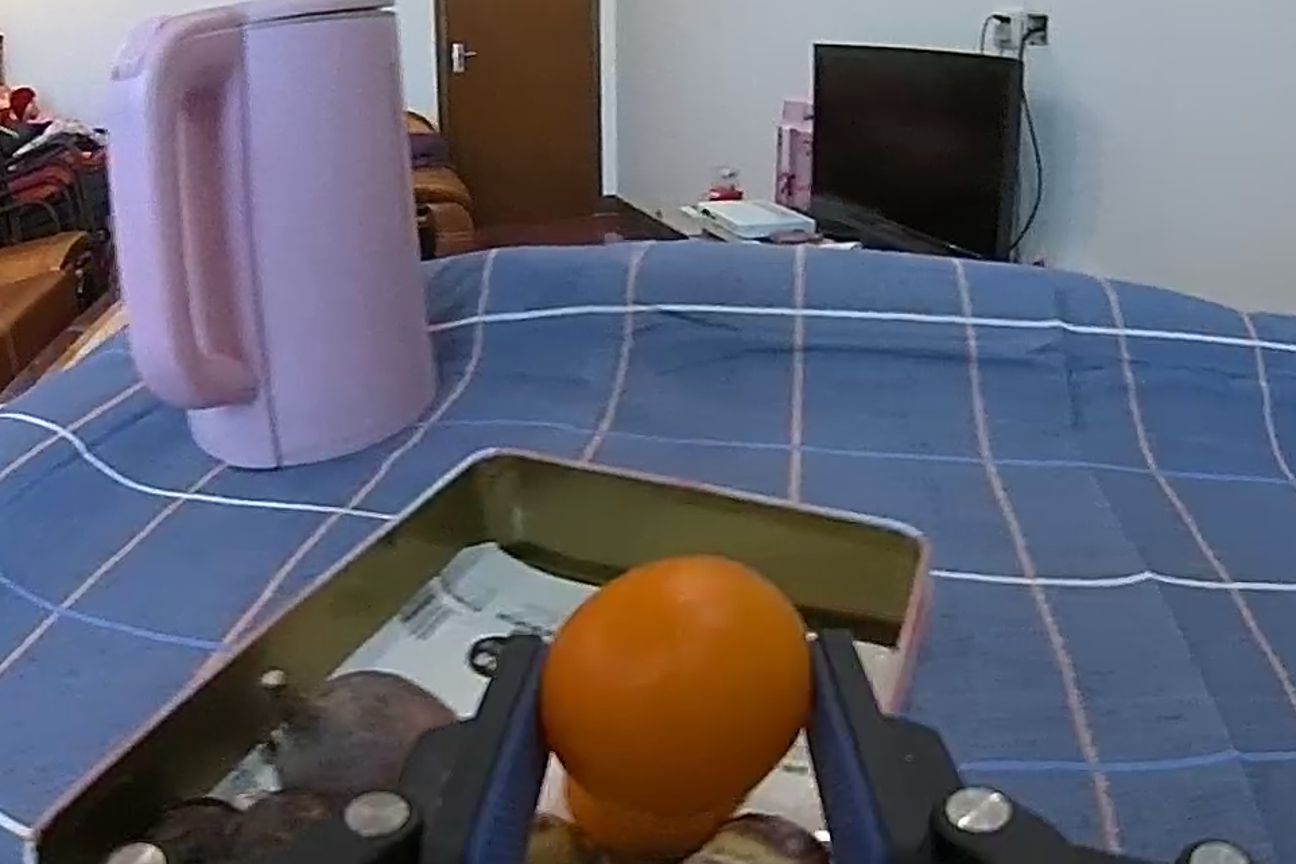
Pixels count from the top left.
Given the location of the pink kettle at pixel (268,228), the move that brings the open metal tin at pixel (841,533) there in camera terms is 22 cm to the left, 12 cm up and 8 cm forward.
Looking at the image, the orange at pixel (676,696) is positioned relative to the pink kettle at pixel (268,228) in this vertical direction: down.
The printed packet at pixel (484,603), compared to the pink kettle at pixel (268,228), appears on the right side in the image.
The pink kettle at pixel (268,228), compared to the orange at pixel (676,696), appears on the left side in the image.
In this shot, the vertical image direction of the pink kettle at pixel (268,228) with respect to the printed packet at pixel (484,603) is up.
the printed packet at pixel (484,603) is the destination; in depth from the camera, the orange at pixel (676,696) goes farther
